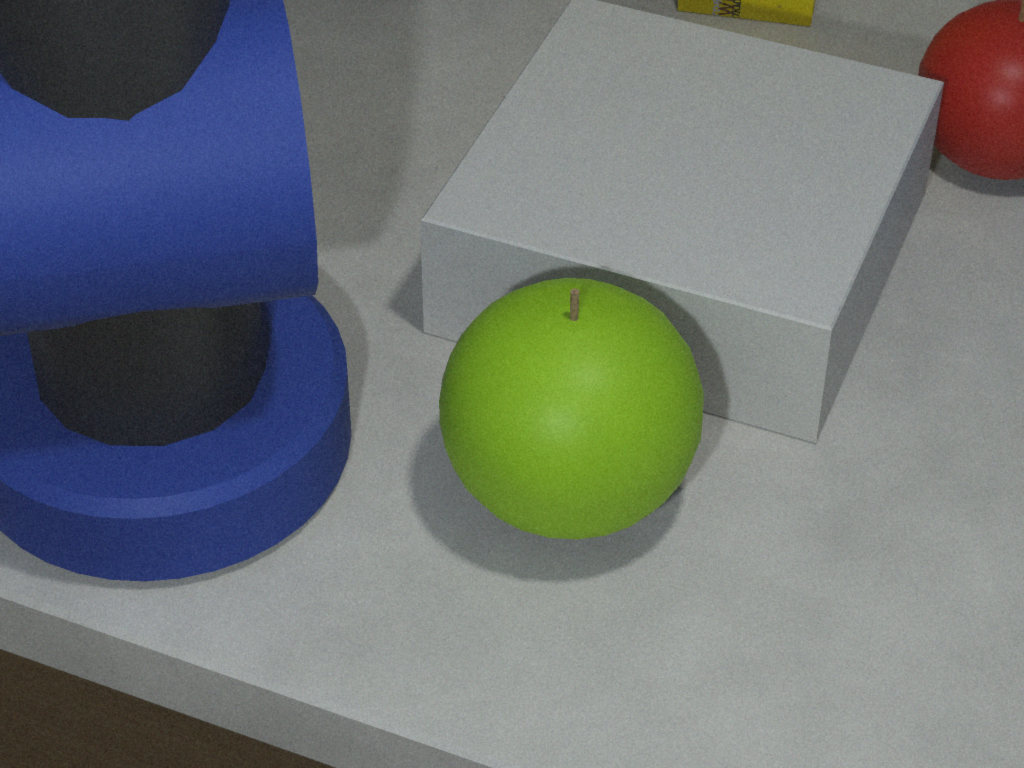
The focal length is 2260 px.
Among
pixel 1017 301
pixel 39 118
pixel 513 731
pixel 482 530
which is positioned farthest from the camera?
pixel 1017 301

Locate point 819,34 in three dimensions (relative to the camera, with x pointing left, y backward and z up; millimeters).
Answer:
(-118, -863, 134)

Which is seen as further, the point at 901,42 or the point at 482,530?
the point at 901,42

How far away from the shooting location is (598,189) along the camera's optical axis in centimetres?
71.7

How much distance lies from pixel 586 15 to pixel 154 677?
28.2cm

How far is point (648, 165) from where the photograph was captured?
0.726 metres

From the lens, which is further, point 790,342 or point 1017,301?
point 1017,301

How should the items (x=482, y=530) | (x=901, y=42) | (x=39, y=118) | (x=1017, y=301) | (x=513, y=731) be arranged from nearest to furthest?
(x=39, y=118) → (x=513, y=731) → (x=482, y=530) → (x=1017, y=301) → (x=901, y=42)

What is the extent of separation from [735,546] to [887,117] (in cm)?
16.4

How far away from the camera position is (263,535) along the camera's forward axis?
663 millimetres

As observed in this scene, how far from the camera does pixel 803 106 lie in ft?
2.457

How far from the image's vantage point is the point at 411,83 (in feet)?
2.754

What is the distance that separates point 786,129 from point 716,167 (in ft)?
0.103

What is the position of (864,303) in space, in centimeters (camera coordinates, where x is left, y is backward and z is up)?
(-11.3, -72.2, 2.6)

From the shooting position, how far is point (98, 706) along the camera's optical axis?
67.31 inches

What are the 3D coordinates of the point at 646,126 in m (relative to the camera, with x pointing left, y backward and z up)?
(-0.044, -0.741, 0.085)

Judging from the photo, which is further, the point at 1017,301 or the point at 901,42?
the point at 901,42

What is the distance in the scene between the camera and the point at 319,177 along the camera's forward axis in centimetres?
79.9

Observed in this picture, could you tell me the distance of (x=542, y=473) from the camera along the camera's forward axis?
2.073 ft

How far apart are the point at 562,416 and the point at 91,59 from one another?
161mm

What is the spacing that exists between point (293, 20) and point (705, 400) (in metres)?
0.259

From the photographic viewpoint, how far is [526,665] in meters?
0.641

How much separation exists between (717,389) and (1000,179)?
0.155 meters
